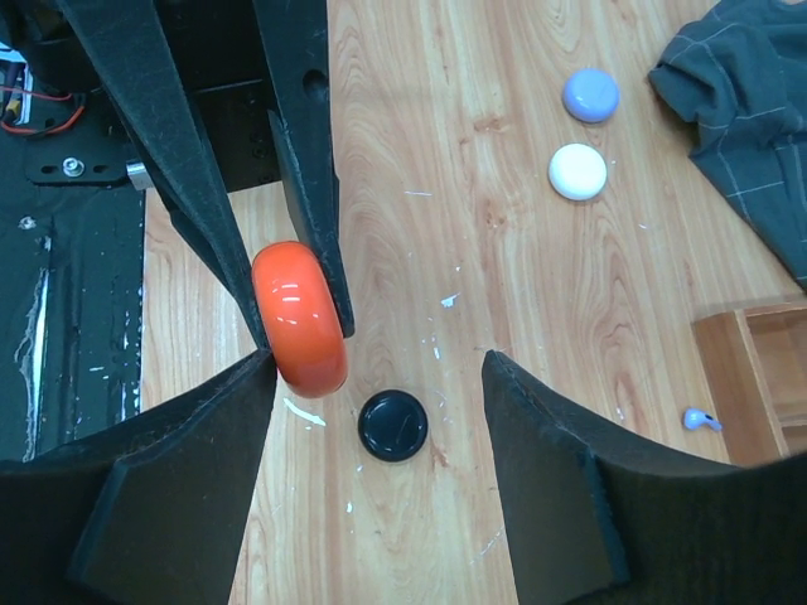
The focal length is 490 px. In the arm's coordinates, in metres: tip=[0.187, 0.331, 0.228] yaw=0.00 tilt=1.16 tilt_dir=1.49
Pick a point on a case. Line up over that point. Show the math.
Case: at (300, 316)
Going straight down, the gripper lands at: (340, 408)
Offset right in the picture ≈ -0.024 m
Offset up in the picture ≈ 0.010 m
Picture right, in the arm's axes = (cos(yaw), sin(yaw)) = (cos(0.00), sin(0.00)) = (1.000, 0.000)
Picture up, in the arm's axes = (-sin(yaw), cos(yaw)) = (0.000, 1.000)
Move = offset right × picture right + offset up × picture up = -0.024 × (1.000, 0.000) + 0.010 × (0.000, 1.000) = (-0.024, 0.010) m
Target = tip + move = (0.187, 0.331) + (-0.024, 0.010) = (0.163, 0.341) m
Length of the move = √((-0.024)² + 0.010²) = 0.026 m
Lined up already (within 0.02 m)? 0.026 ≥ 0.02, so no
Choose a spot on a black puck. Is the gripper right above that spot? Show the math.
Black puck: at (394, 425)
Going straight down, the gripper lands at: (340, 408)
Offset right in the picture ≈ 0.036 m
Offset up in the picture ≈ -0.012 m
Picture right, in the arm's axes = (cos(yaw), sin(yaw)) = (cos(0.00), sin(0.00)) = (1.000, 0.000)
Picture up, in the arm's axes = (-sin(yaw), cos(yaw)) = (0.000, 1.000)
Move = offset right × picture right + offset up × picture up = 0.036 × (1.000, 0.000) + (-0.012) × (0.000, 1.000) = (0.036, -0.012) m
Target = tip + move = (0.187, 0.331) + (0.036, -0.012) = (0.223, 0.319) m
Length of the move = √(0.036² + (-0.012)²) = 0.038 m
Lined up (within 0.02 m)? 0.038 ≥ 0.02, so no
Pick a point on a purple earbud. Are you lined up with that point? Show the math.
Purple earbud: at (701, 419)
Going straight down, the gripper lands at: (340, 408)
Offset right in the picture ≈ 0.277 m
Offset up in the picture ≈ -0.008 m
Picture right, in the arm's axes = (cos(yaw), sin(yaw)) = (cos(0.00), sin(0.00)) = (1.000, 0.000)
Picture up, in the arm's axes = (-sin(yaw), cos(yaw)) = (0.000, 1.000)
Move = offset right × picture right + offset up × picture up = 0.277 × (1.000, 0.000) + (-0.008) × (0.000, 1.000) = (0.277, -0.008) m
Target = tip + move = (0.187, 0.331) + (0.277, -0.008) = (0.464, 0.323) m
Length of the move = √(0.277² + (-0.008)²) = 0.277 m
Lined up (within 0.02 m)? 0.277 ≥ 0.02, so no
